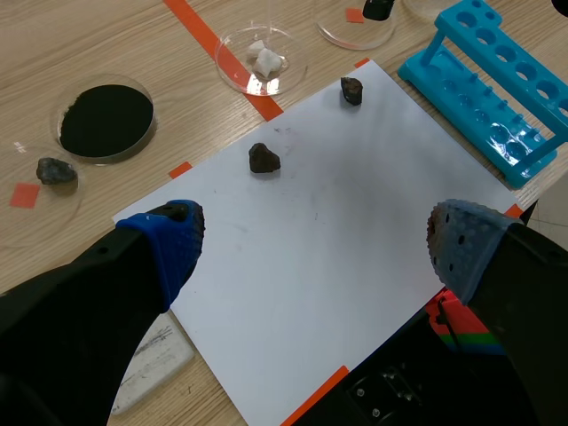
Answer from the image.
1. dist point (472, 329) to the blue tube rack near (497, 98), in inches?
9.2 inches
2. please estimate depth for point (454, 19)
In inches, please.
11.8 inches
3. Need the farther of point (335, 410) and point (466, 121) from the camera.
point (466, 121)
